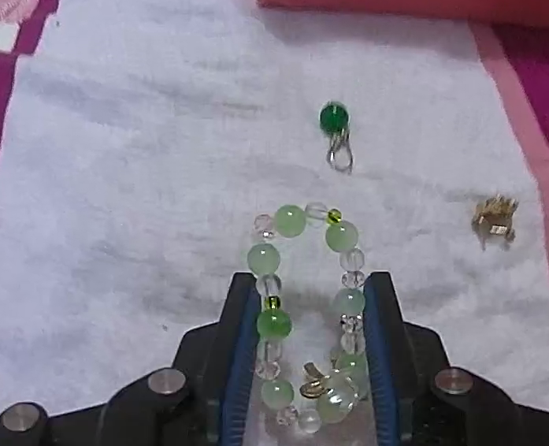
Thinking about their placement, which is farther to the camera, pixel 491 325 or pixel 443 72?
pixel 443 72

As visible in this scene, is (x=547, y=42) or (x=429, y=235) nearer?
(x=429, y=235)

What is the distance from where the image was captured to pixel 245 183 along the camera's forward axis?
0.151 m

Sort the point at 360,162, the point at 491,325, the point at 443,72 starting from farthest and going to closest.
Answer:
the point at 443,72 → the point at 360,162 → the point at 491,325

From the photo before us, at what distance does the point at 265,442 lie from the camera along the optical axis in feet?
0.393

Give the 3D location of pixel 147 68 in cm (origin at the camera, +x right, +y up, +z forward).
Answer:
(-4.8, 5.7, 17.2)

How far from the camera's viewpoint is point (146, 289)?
0.448 ft

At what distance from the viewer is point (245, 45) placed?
0.179m

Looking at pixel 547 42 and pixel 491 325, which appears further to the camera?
pixel 547 42

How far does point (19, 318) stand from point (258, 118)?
0.102 meters

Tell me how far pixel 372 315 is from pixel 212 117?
9.1 centimetres

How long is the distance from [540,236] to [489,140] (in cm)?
4.0

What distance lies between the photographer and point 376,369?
0.301 ft

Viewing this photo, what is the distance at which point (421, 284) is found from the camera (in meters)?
0.139

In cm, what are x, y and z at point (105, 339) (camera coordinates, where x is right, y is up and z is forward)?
(-4.8, -3.4, 13.0)

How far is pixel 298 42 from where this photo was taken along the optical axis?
0.595ft

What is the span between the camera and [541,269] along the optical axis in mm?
140

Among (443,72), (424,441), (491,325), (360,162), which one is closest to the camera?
(424,441)

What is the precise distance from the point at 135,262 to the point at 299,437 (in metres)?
0.068

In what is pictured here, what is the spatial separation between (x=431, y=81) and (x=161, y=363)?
0.455 ft

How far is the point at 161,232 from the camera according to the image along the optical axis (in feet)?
0.472

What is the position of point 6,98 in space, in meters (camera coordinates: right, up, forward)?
(-0.105, 0.045, 0.163)
